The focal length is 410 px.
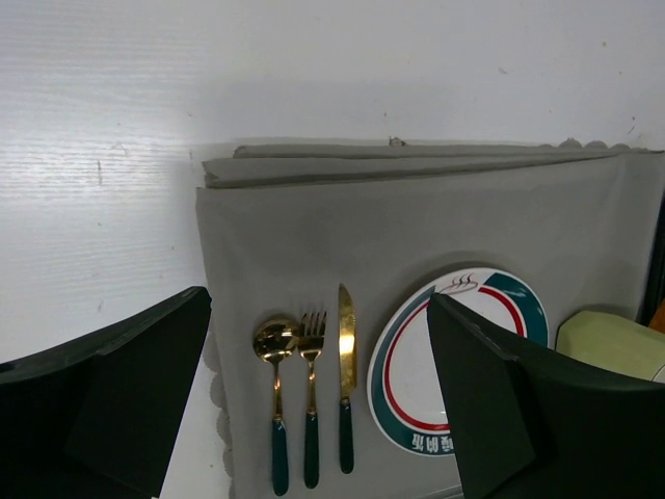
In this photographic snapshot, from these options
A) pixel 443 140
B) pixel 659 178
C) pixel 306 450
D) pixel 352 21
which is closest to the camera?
pixel 352 21

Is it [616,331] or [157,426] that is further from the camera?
[616,331]

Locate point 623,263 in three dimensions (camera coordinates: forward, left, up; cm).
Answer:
(44.6, -32.2, -1.1)

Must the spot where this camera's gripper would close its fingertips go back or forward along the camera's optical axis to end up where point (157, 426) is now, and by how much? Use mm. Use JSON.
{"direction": "back", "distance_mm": 41}

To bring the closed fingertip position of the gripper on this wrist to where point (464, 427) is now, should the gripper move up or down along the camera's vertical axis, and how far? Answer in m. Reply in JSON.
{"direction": "down", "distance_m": 0.029}

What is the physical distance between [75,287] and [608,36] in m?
0.507

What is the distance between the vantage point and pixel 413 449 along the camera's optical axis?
1.307 ft

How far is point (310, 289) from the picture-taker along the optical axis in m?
0.345

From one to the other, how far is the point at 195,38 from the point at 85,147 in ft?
0.351

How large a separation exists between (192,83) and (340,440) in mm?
335

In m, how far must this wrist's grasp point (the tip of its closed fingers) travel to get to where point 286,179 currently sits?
0.179

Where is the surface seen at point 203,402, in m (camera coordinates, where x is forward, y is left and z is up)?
(0.350, 0.112, -0.129)

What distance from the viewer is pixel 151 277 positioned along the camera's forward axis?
313 millimetres

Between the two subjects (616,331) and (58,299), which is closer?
(58,299)

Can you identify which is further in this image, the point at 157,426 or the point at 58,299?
the point at 58,299

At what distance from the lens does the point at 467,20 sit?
0.333m

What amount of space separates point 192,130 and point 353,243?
15.2 centimetres

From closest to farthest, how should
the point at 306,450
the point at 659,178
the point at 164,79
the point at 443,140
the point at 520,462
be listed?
the point at 520,462, the point at 164,79, the point at 443,140, the point at 306,450, the point at 659,178

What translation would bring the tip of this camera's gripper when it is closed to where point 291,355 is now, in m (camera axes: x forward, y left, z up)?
(0.207, 0.030, -0.072)

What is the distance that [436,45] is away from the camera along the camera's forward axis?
33.1 cm

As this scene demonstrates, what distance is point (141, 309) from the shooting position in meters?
0.317

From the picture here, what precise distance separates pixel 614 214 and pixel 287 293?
0.349 m

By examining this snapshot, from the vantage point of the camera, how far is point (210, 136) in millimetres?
301

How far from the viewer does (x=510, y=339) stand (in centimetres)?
9.7

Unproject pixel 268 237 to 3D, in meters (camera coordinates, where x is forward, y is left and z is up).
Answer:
(0.316, 0.049, 0.012)

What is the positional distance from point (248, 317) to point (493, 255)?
9.28 inches

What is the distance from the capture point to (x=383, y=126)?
1.102ft
